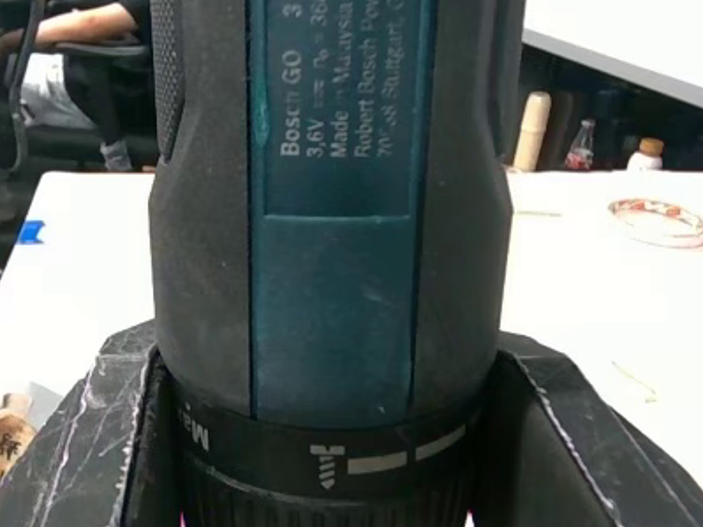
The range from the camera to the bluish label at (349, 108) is 60 millimetres.
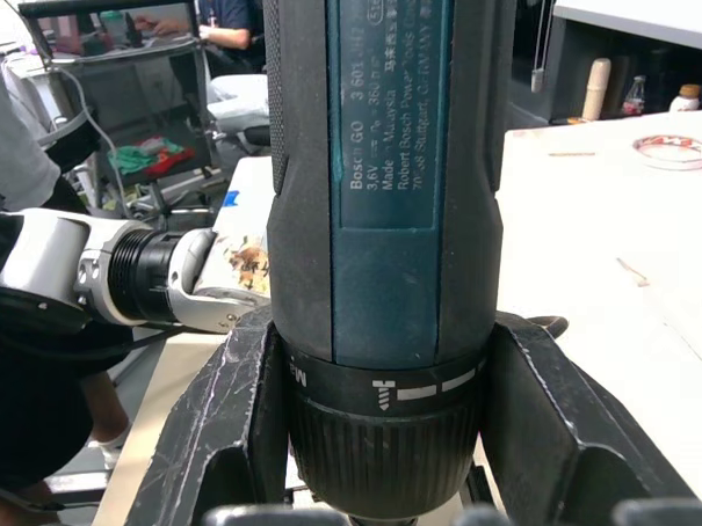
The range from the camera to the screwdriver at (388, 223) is 64 millimetres.
